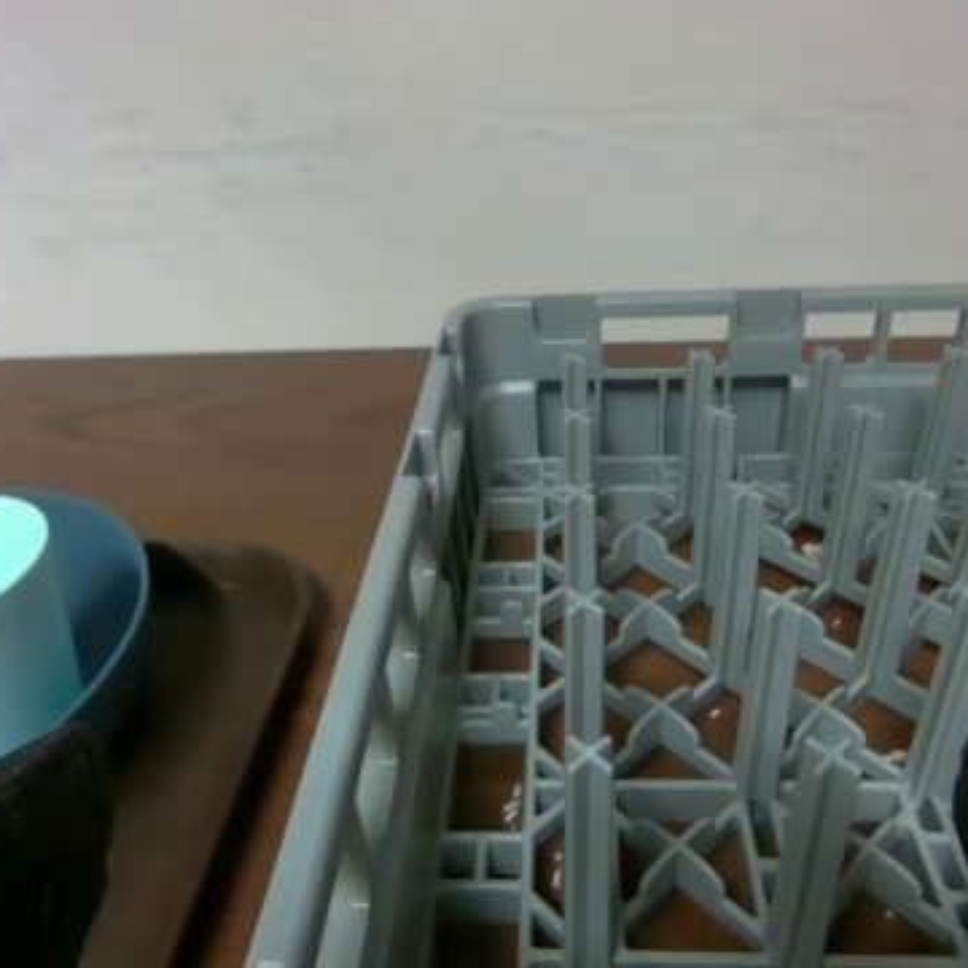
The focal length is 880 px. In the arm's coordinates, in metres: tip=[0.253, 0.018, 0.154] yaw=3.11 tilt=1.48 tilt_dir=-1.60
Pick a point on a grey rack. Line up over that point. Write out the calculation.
Grey rack: at (791, 539)
Going straight down, the gripper lands: below the picture
Gap right in the picture ≈ 0.120 m
Gap up in the picture ≈ 0.282 m
Picture right, in the arm's axes = (cos(yaw), sin(yaw)) = (cos(3.11), sin(3.11)) = (-1.000, 0.032)
Picture up, in the arm's axes = (-sin(yaw), cos(yaw)) = (-0.032, -1.000)
Move = gap right × picture right + gap up × picture up = 0.120 × (-1.000, 0.032) + 0.282 × (-0.032, -1.000) = (-0.129, -0.278) m
Goal = tip + move = (0.253, 0.018) + (-0.129, -0.278) = (0.124, -0.260) m
Length of the move = √((-0.129)² + (-0.278)²) = 0.306 m
Lined up before the move (within 0.02 m)? 0.306 ≥ 0.02, so no
